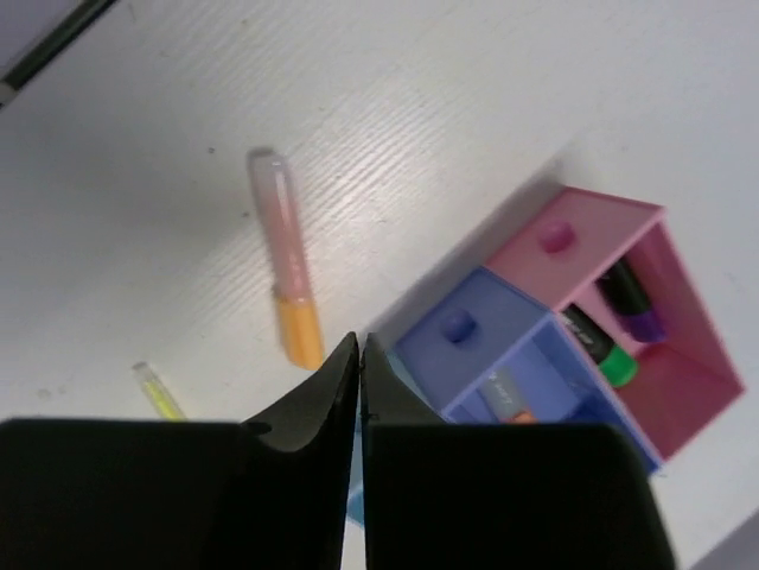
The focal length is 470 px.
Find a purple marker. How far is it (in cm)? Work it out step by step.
Location: (623, 291)
Edges: (617, 314), (647, 296)
Apparent size = sqrt((647 - 617)^2 + (314 - 296)^2) = 35 px
Physical size: about 2.3 cm
Depth = focal length * physical size / apparent size = 470 * 2.3 / 35 = 30.9 cm
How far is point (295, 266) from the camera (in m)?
0.259
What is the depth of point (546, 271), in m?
0.246
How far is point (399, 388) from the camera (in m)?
0.098
